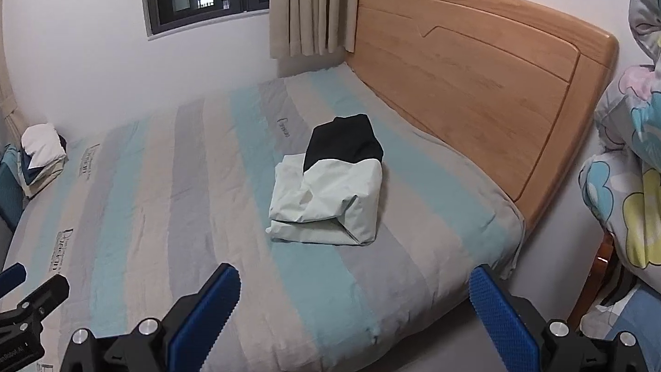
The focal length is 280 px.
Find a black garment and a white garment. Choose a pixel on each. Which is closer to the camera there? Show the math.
Black garment: pixel (346, 138), depth ~ 79.4 cm
White garment: pixel (330, 203), depth ~ 66.3 cm
Compare the depths: 66.3 < 79.4
Closer: white garment
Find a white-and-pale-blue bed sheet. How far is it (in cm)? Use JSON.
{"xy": [153, 201], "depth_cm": 77.2}
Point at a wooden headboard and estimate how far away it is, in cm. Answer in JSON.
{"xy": [505, 78], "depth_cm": 70.9}
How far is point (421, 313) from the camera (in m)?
0.632
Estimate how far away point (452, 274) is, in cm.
65.8
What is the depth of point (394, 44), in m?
1.141
